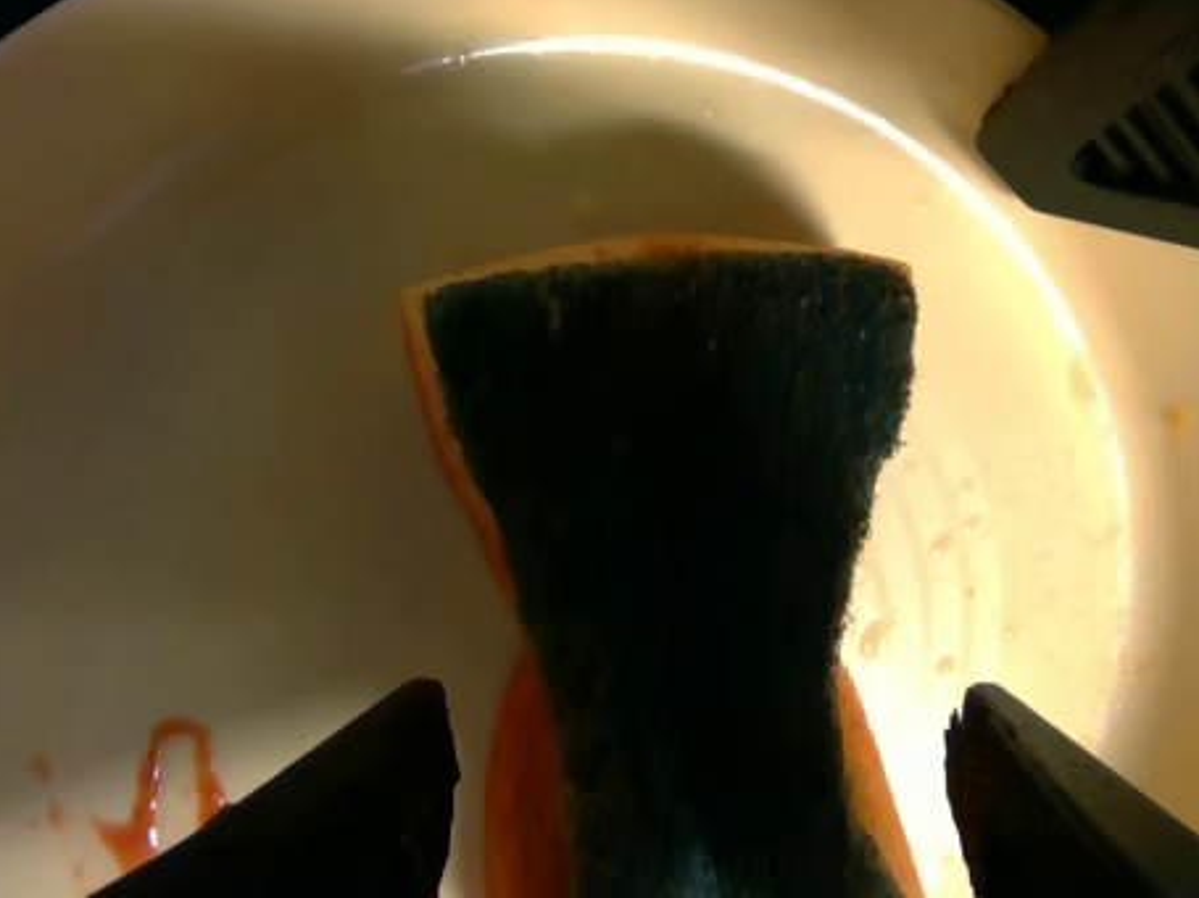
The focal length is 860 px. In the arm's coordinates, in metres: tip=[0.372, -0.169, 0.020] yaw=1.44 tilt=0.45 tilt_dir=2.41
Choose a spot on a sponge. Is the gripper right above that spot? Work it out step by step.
Sponge: at (662, 375)
Where the gripper would land: (694, 728)
Offset right in the picture ≈ -0.006 m
Offset up in the picture ≈ 0.041 m
Picture right, in the arm's axes = (cos(yaw), sin(yaw)) = (cos(1.44), sin(1.44)) = (0.130, 0.991)
Picture up, in the arm's axes = (-sin(yaw), cos(yaw)) = (-0.991, 0.130)
Move = offset right × picture right + offset up × picture up = -0.006 × (0.130, 0.991) + 0.041 × (-0.991, 0.130) = (-0.041, -0.001) m
Goal = tip + move = (0.372, -0.169) + (-0.041, -0.001) = (0.331, -0.170) m
Length of the move = √((-0.041)² + (-0.001)²) = 0.041 m
Lined up (within 0.02 m)? 0.041 ≥ 0.02, so no
